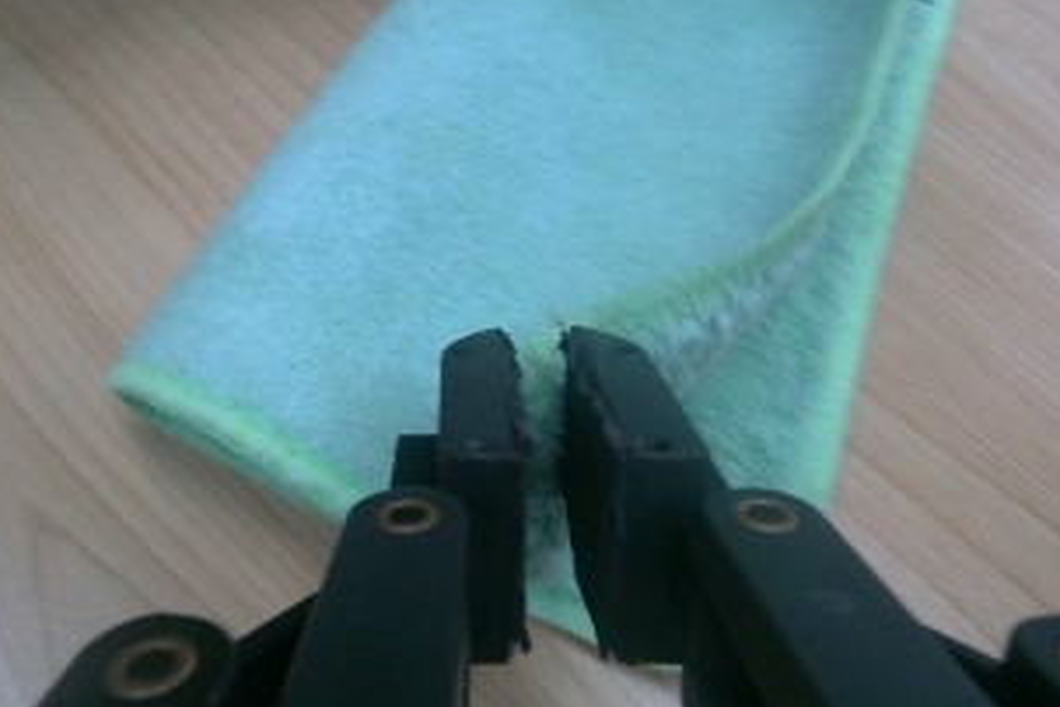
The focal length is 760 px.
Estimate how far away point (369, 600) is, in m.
0.061
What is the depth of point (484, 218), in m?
0.165
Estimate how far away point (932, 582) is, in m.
0.132
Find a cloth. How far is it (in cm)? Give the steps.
Location: (571, 159)
Edges: (338, 72), (870, 330)
Span in the image = √((870 − 338)² + (330 − 72)²) = 591 px
Actual span ≈ 13.2 cm
Distance from the camera = focal length × actual span ÷ span in the image = 760 × 13.2 ÷ 591 = 17.0 cm
